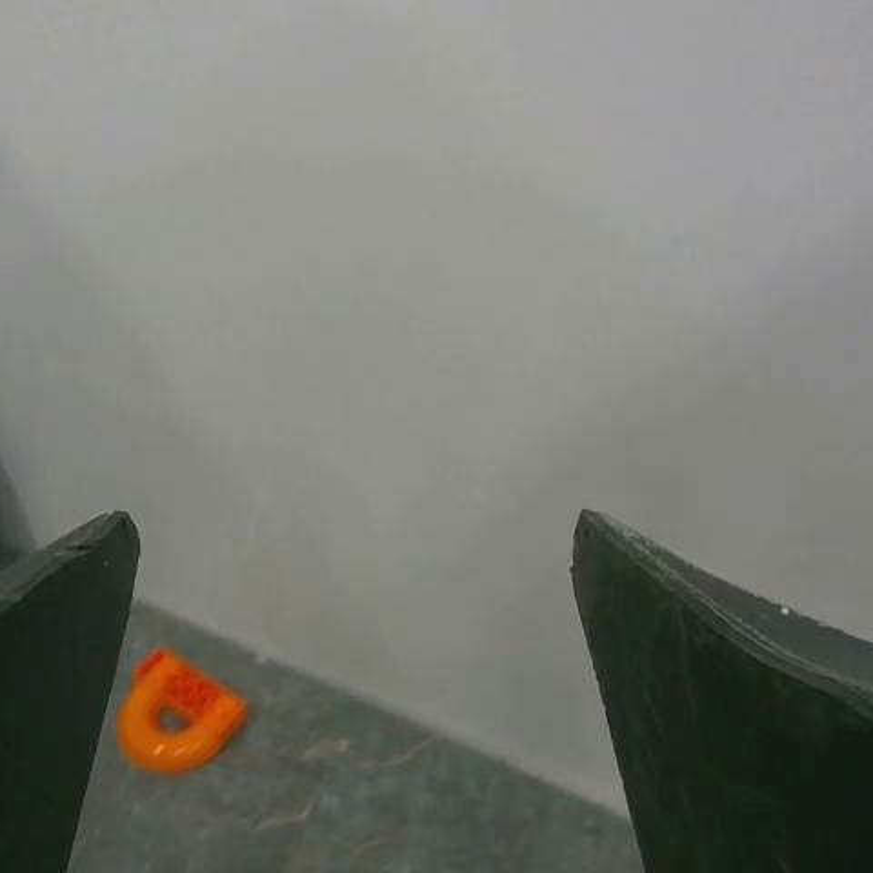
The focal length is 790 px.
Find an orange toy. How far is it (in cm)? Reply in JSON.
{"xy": [173, 690], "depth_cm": 63.0}
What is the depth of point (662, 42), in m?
0.331
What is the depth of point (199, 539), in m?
0.652
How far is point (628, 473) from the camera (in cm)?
44.3
